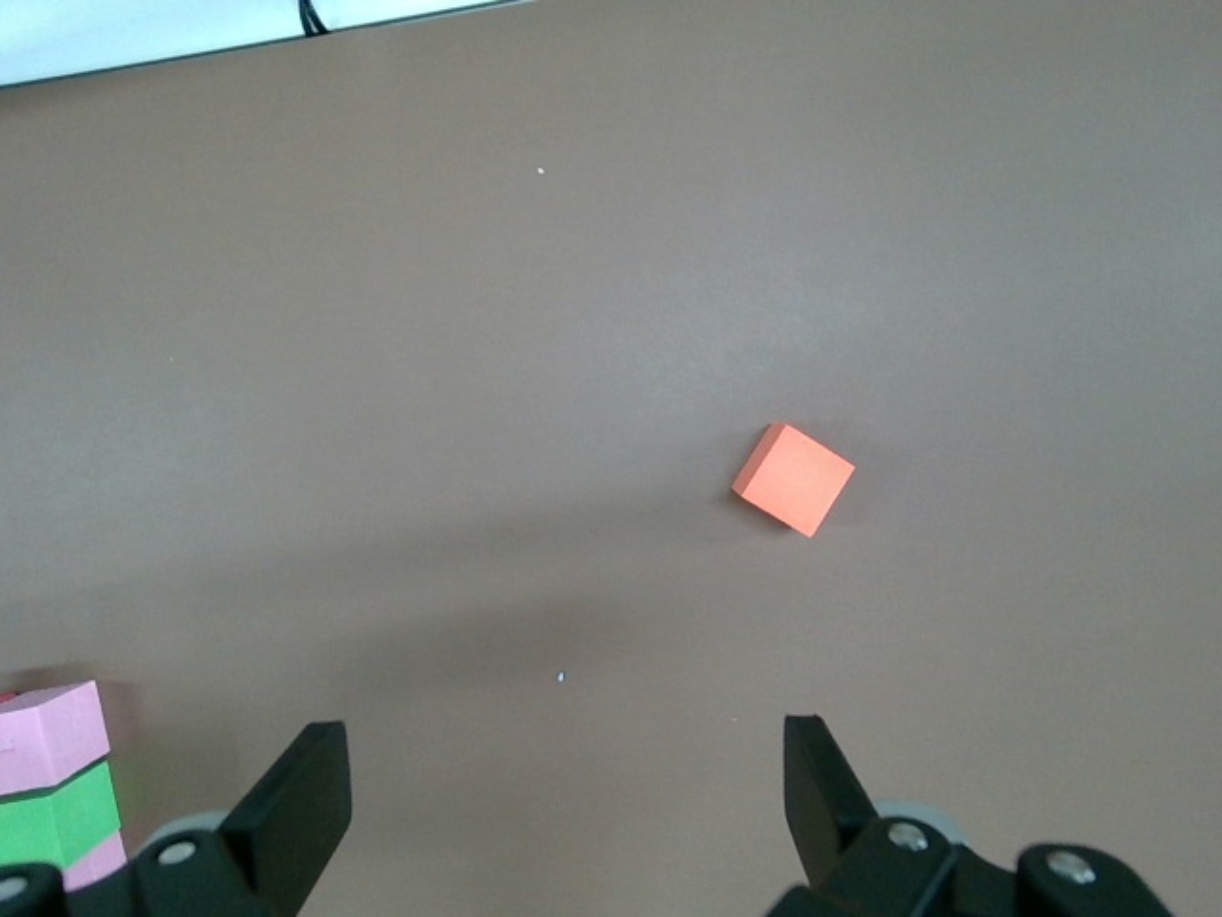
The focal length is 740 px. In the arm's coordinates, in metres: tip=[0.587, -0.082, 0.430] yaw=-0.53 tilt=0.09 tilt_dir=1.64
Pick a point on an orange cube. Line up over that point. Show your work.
Orange cube: at (791, 476)
Where the gripper would land: (625, 514)
Offset right in the picture ~ 0.121 m
Offset up in the picture ~ 0.033 m
Picture right, in the arm's axes = (cos(yaw), sin(yaw)) = (cos(-0.53), sin(-0.53)) = (0.863, -0.506)
Picture up, in the arm's axes = (-sin(yaw), cos(yaw)) = (0.506, 0.863)
Move = offset right * picture right + offset up * picture up = 0.121 * (0.863, -0.506) + 0.033 * (0.506, 0.863) = (0.121, -0.033) m
Target = tip + move = (0.587, -0.082) + (0.121, -0.033) = (0.708, -0.115) m
Distance to move = sqrt(0.121**2 + (-0.033)**2) = 0.125 m
Lined up already (within 0.02 m)? 0.125 >= 0.02, so no
